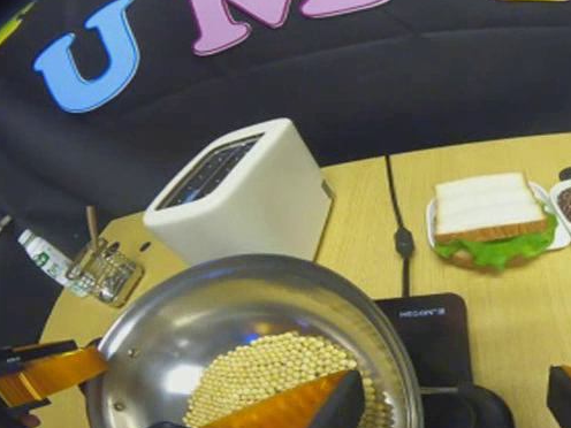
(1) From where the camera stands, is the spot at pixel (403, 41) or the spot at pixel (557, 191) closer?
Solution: spot at pixel (557, 191)
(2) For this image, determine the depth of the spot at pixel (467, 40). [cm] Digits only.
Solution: 42.3
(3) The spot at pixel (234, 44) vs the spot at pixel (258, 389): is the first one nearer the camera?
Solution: no
